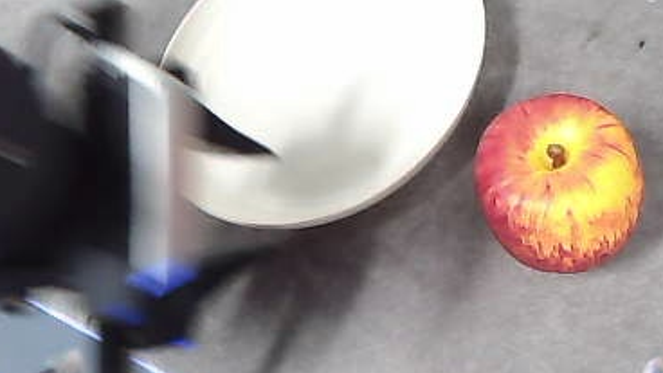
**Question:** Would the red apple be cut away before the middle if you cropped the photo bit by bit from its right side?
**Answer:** Yes.

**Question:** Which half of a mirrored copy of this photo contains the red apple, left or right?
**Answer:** Left.

